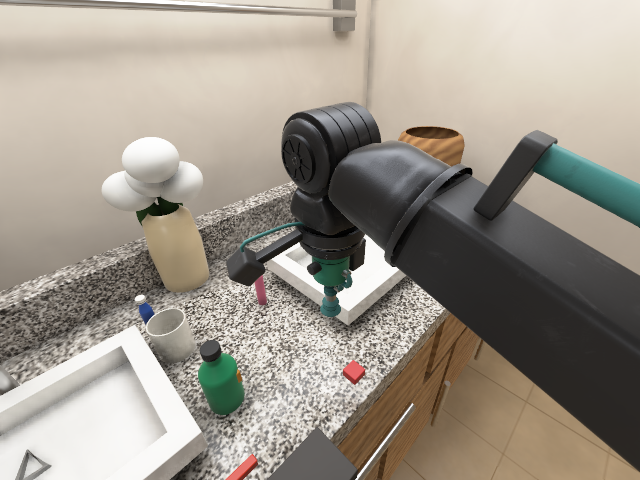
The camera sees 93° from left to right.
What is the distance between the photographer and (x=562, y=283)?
145mm

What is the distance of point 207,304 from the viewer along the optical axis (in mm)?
839

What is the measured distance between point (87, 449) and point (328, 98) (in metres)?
1.557

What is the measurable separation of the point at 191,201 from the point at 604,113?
5.174 ft

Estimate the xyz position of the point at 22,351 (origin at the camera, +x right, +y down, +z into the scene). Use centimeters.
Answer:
(-70.5, 26.4, 72.0)

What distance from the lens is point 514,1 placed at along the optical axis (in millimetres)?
1138

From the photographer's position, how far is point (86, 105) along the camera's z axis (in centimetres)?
89.6

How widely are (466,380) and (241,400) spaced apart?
1.434 m

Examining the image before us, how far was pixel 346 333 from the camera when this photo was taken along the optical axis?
0.742m

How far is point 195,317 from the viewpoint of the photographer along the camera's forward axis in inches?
31.48

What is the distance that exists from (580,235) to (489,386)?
859mm

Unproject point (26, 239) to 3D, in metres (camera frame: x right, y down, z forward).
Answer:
(-0.882, -0.002, 0.913)

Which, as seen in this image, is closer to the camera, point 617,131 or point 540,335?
point 540,335

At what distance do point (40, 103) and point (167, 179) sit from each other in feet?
1.566

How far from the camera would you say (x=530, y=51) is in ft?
3.813

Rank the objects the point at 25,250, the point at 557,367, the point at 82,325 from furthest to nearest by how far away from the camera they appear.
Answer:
the point at 25,250, the point at 82,325, the point at 557,367

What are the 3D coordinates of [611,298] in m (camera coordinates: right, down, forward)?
(0.138, 0.028, 0.143)

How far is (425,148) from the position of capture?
45.10 inches

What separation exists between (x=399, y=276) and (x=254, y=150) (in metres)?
0.884

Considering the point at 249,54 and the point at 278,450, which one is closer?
the point at 278,450

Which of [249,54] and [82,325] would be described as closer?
[82,325]

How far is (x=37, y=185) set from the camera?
885mm

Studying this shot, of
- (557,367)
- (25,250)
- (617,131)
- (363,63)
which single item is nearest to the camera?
(557,367)
